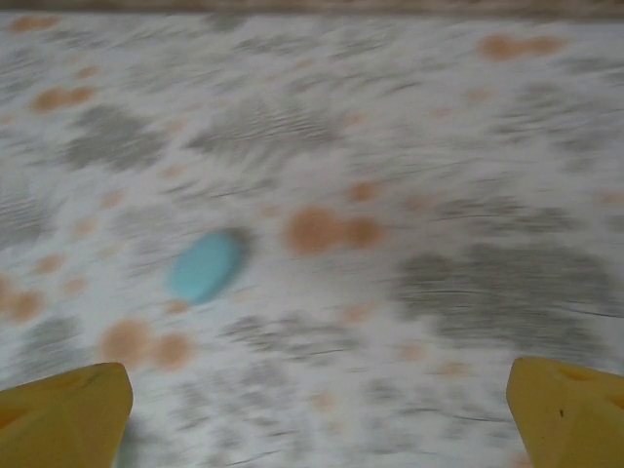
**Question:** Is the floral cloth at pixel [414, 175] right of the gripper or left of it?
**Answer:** Pretty sure it's right.

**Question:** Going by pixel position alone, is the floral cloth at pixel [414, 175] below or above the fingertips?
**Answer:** The floral cloth at pixel [414, 175] appears above the fingertips in the 2D image.

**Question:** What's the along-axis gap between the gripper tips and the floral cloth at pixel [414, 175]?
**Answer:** 24.6 centimeters or so.

